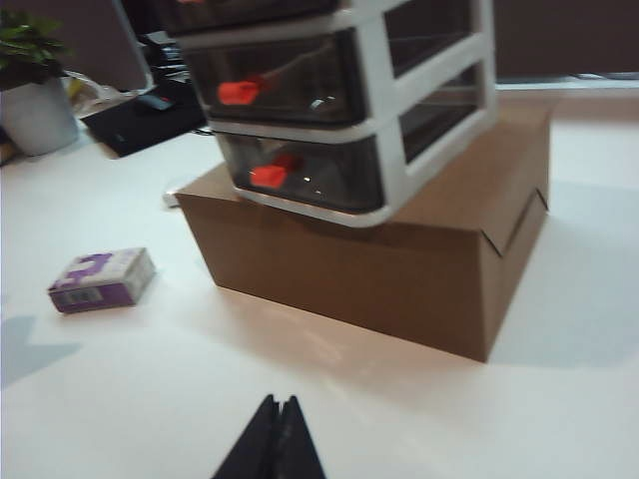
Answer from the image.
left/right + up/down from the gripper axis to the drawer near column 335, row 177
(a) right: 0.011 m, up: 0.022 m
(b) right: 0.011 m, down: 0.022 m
b
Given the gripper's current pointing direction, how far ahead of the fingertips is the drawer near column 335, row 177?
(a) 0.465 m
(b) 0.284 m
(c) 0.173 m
c
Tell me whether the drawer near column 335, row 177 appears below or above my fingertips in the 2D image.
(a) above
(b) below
a
